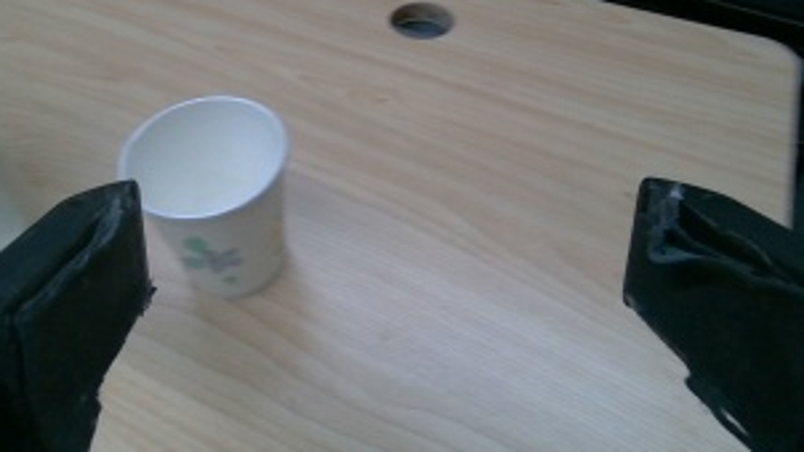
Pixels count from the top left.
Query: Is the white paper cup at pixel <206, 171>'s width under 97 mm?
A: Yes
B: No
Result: A
